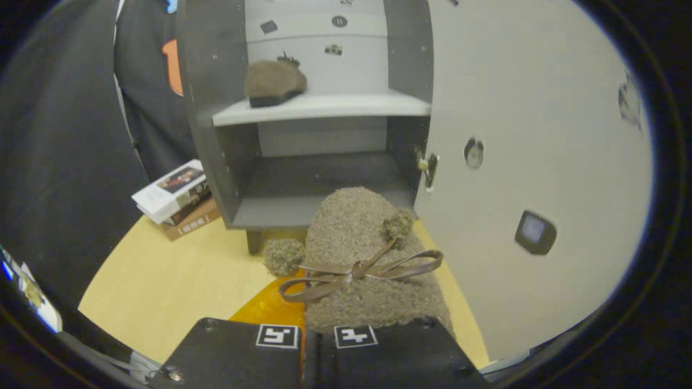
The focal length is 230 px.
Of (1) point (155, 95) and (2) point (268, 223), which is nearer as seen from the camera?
(2) point (268, 223)

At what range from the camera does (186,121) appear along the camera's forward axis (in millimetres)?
652

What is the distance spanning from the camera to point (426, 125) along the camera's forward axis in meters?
0.343

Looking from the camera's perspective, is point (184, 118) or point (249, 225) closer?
point (249, 225)

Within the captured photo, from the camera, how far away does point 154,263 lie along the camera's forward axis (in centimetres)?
37.5

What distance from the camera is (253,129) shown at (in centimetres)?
48.9

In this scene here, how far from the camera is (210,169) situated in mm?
300

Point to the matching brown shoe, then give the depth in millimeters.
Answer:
[274, 83], 286 millimeters

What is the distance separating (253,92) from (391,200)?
1.077ft

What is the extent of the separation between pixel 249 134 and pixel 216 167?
0.603ft

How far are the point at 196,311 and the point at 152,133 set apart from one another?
81.9cm

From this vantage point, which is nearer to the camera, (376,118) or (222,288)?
(222,288)

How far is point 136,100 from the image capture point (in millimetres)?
517

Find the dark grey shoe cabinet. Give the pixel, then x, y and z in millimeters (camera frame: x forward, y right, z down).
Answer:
(307, 108), at (298, -53, -140)

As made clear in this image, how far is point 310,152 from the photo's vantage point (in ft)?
1.959

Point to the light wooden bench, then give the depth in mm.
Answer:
(173, 277), 357 mm

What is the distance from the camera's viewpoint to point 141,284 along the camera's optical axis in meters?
0.305

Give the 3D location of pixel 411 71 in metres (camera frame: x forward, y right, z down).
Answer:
(0.346, 0.131, -0.253)

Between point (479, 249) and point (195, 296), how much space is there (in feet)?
1.604

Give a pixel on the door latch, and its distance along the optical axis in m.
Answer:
(428, 168), 0.338 m

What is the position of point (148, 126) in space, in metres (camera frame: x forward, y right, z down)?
(0.615, -0.792, -0.299)
